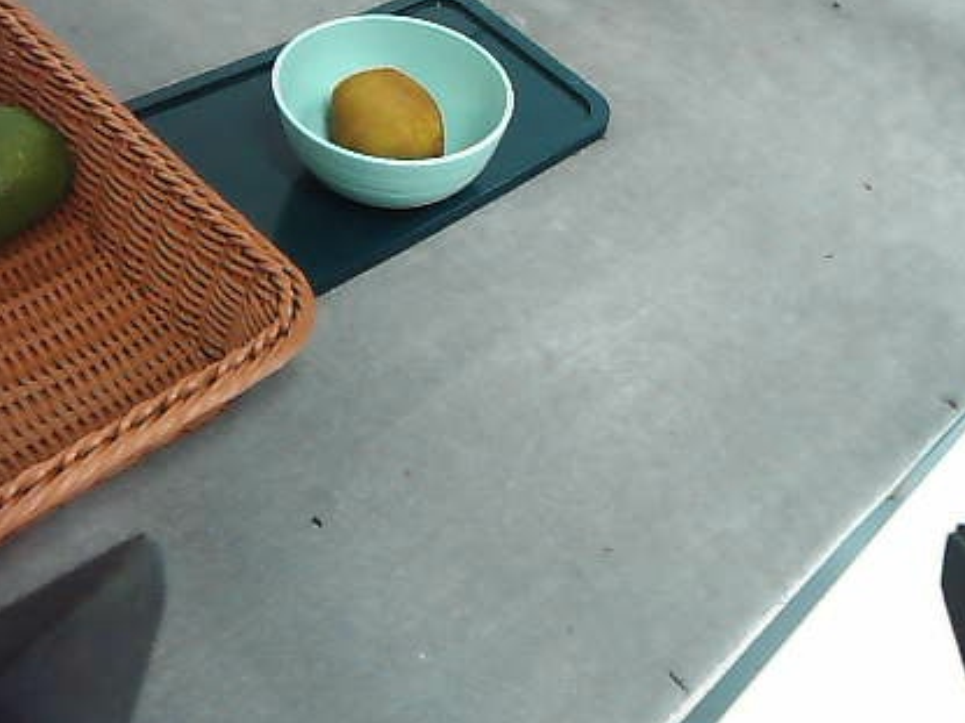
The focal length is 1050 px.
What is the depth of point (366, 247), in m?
0.53
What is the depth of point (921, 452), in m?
0.51
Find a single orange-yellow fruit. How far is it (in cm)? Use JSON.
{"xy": [389, 110], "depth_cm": 53.5}
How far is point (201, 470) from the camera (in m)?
0.44
